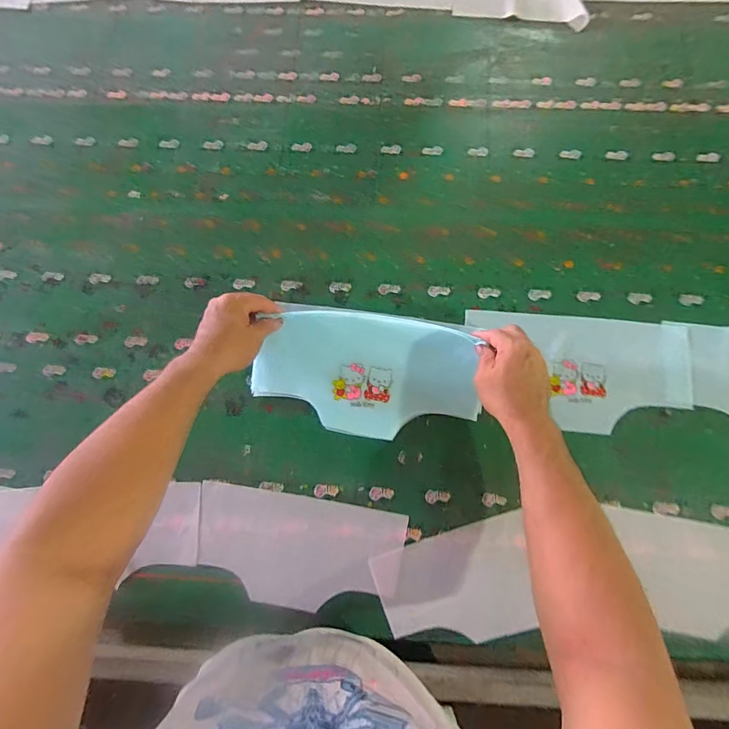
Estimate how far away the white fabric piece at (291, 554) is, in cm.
54.4
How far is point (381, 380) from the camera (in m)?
0.56
